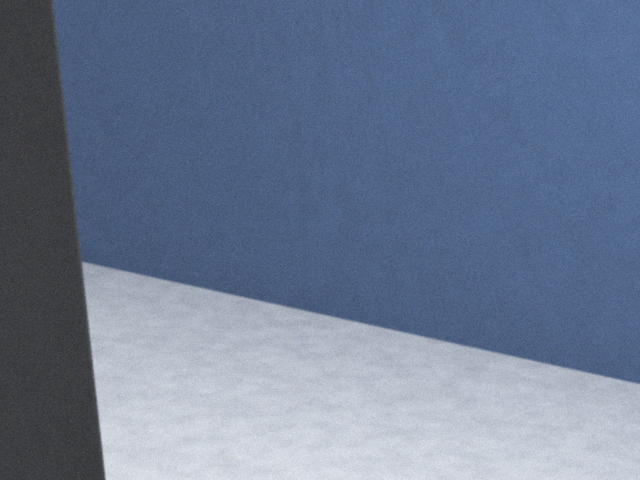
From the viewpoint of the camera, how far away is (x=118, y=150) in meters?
5.186

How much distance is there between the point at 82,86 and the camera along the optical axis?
17.153 ft

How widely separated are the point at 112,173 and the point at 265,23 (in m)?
0.803

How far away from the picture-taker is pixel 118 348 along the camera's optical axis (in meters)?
4.501

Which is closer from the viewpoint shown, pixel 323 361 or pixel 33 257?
pixel 33 257

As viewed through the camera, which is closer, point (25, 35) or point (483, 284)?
point (25, 35)

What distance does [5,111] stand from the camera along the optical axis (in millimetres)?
556

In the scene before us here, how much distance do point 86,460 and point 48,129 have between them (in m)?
0.116

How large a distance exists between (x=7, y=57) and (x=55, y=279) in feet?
0.251

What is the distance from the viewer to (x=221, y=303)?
492.3cm

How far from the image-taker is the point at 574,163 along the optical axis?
4.213m

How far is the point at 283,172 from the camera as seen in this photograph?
15.744 ft

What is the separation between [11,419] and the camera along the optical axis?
1.846ft

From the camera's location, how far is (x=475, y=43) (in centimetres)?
432.3

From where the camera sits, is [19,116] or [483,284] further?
[483,284]

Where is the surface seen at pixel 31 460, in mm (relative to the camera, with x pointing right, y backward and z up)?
(-97, -566, -74)

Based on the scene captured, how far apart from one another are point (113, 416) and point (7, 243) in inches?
136.89

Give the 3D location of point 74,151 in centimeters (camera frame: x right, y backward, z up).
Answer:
(-77.7, -530.6, 28.0)

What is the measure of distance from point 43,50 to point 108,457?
10.601 ft

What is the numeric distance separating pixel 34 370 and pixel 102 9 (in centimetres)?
464.2

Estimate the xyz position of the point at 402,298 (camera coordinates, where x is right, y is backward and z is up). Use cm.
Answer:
(22.8, -462.6, -16.1)
